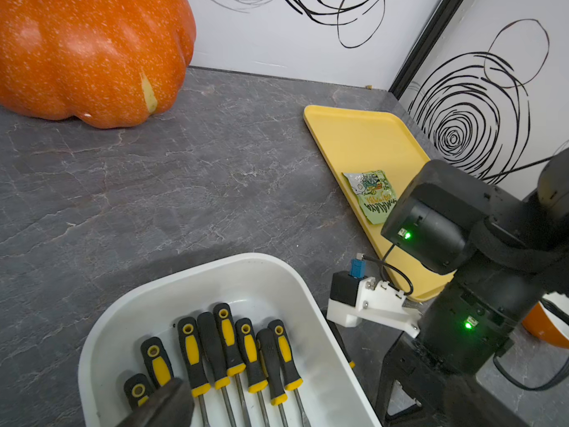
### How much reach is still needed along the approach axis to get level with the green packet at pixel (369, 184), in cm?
Close to 39.0 centimetres.

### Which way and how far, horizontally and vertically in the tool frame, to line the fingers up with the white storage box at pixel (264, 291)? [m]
You'd move 0.055 metres left and 0.093 metres down.

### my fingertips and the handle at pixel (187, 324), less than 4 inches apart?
No

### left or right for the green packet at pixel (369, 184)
Hmm, right.

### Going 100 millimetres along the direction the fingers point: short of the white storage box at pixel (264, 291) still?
Yes

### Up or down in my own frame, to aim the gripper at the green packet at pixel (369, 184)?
You'd move down.

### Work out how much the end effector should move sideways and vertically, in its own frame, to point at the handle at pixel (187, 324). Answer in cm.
Go 11.7 centimetres left and 9.2 centimetres down.

